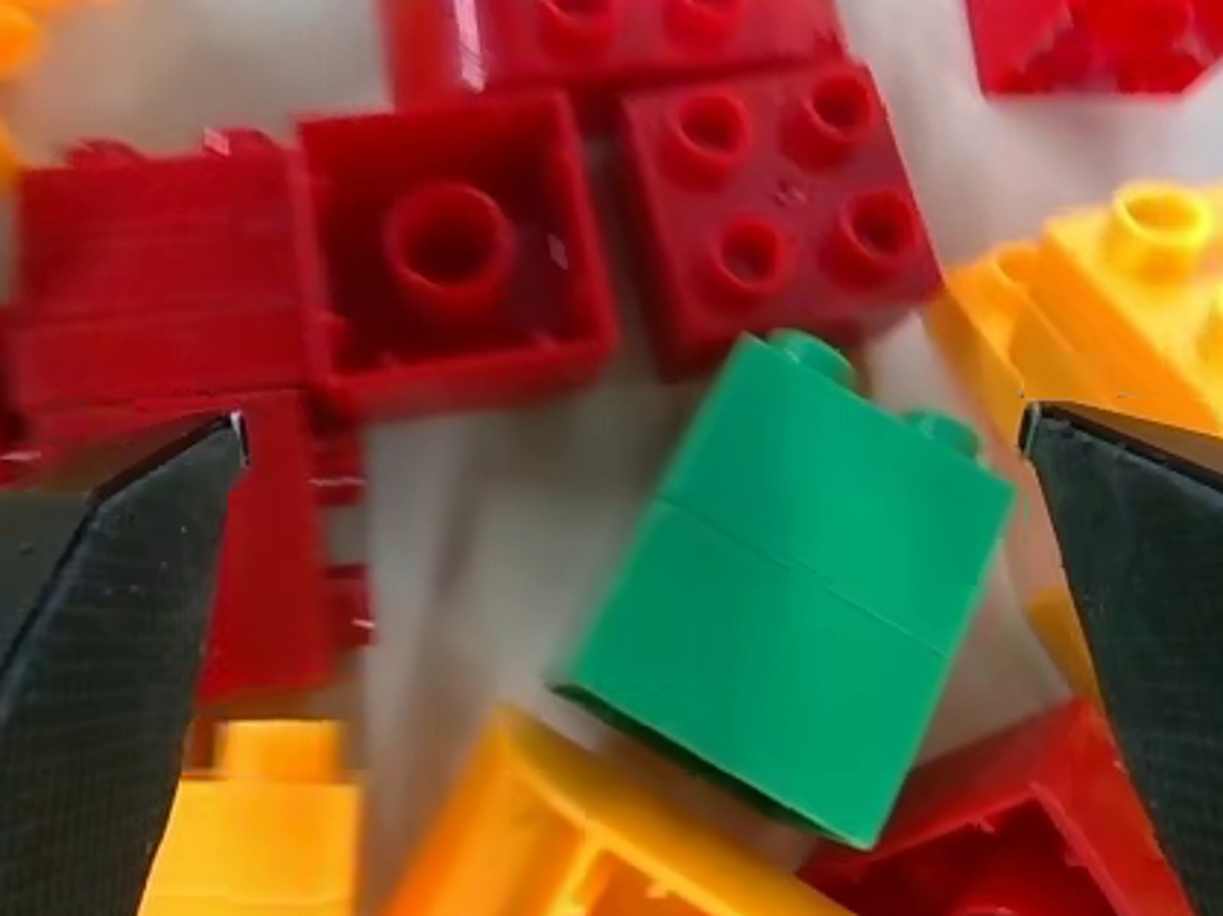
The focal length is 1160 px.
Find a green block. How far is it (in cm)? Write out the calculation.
Position in the image: (773, 630)
Endpoints: (713, 767), (895, 416)
Size in the image = √((895 - 713)² + (767 - 416)²) = 395 px
Physical size ≈ 3.9 cm
Depth = focal length · physical size / size in the image = 1160 · 3.9 / 395 = 11.5 cm
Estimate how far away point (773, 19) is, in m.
0.14
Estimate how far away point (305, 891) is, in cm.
9.7
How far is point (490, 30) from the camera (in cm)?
13.0
